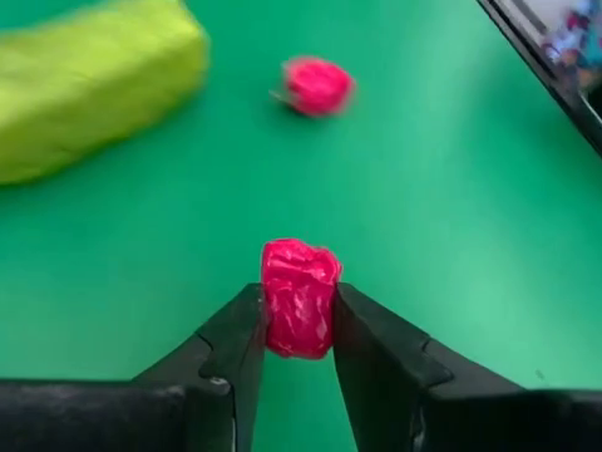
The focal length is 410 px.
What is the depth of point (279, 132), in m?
0.189
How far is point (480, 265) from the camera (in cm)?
17.6
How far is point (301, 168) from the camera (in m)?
0.182
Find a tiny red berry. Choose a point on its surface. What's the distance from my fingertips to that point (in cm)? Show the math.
Where the fingertips would meet: at (289, 301), depth ≈ 11.0 cm
Tiny red berry: at (300, 295), depth ≈ 10.0 cm
Forward = object depth - fingertip depth = 10.0 - 11.0 = -1.0 cm
Right of the fingertips ≈ 0.2 cm
Down from the fingertips ≈ -0.3 cm
Straight-line distance = √(forward² + right² + down²) = √((-1.0)² + 0.2² + (-0.3)²) = 1.1 cm
